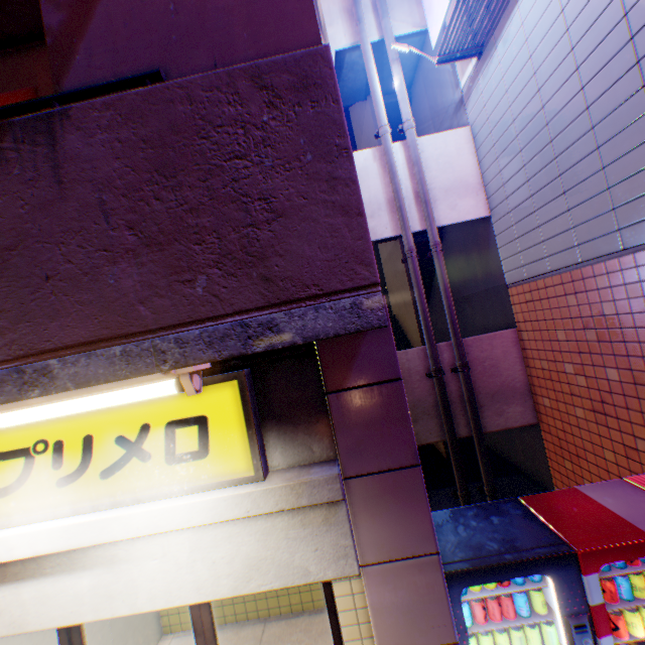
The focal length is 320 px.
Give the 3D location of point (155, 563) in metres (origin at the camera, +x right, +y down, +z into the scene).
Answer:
(-1.14, 1.65, 2.21)

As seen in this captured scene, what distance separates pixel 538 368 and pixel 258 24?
7186mm

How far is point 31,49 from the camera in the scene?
289cm

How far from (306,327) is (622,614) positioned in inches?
154

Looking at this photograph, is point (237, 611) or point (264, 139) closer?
point (264, 139)

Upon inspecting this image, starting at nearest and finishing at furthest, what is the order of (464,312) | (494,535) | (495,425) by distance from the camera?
(494,535) < (495,425) < (464,312)

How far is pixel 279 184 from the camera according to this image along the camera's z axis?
53.6 inches

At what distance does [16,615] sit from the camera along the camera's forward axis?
223cm

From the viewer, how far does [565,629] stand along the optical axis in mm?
2623

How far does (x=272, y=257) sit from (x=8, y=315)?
1.17 meters

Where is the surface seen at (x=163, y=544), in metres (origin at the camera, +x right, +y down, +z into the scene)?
(-1.09, 1.52, 2.21)

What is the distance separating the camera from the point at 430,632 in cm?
213

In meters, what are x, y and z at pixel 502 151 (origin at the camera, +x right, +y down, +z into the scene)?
(3.47, -3.30, 6.23)

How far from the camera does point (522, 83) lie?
533cm

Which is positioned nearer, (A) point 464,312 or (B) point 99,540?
(B) point 99,540

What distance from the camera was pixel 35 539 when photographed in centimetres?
217

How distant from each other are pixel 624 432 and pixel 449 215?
195 inches

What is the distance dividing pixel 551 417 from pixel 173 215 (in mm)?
7575

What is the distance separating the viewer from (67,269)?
1389 millimetres

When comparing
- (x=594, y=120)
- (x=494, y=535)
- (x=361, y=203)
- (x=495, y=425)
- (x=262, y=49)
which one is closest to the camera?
(x=361, y=203)

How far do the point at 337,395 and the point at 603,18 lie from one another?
545 cm

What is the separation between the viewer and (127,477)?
7.44ft

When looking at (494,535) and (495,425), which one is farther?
(495,425)
